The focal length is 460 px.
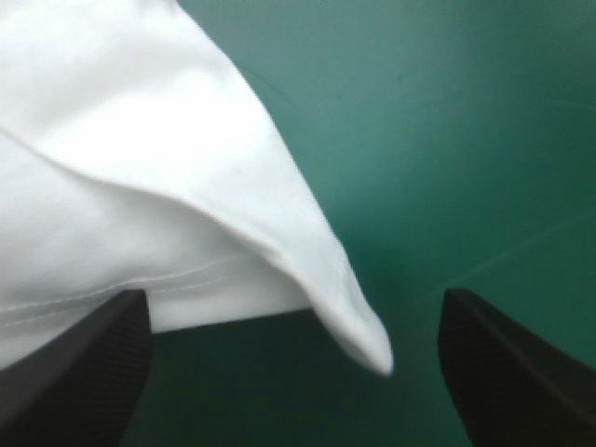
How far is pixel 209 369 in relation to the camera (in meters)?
0.14

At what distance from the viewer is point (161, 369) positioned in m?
0.14

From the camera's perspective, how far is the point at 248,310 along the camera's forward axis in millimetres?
131

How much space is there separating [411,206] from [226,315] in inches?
2.47

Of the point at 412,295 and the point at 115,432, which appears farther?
the point at 412,295

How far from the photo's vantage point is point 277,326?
0.14m

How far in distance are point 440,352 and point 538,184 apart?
6.2cm

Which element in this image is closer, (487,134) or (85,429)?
(85,429)

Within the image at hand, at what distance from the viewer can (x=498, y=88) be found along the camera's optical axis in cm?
13.6

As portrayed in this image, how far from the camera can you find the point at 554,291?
150mm

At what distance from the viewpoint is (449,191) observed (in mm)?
139

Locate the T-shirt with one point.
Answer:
(354, 325)

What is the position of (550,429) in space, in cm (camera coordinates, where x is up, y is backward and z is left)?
(-3.6, -7.3, -4.0)

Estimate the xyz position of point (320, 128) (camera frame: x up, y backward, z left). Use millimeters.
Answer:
(20, -130, -8)

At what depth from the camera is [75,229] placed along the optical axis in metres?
0.11

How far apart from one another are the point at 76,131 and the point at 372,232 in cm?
8.5

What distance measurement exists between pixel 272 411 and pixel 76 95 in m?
0.11
